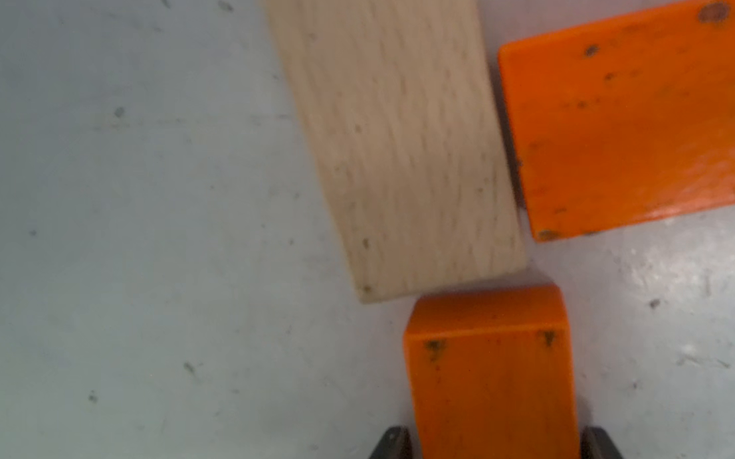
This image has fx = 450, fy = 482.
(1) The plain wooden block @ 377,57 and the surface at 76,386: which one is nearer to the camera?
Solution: Should be the plain wooden block @ 377,57.
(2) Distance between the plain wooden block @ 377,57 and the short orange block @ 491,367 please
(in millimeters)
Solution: Looks like 50 mm.
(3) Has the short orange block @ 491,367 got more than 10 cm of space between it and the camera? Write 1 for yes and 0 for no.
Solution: 0
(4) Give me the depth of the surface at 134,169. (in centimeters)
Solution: Around 9.4 cm.
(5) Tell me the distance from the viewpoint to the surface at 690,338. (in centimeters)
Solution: I'd estimate 7.6 cm.
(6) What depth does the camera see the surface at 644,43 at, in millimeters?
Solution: Somewhere near 53 mm.
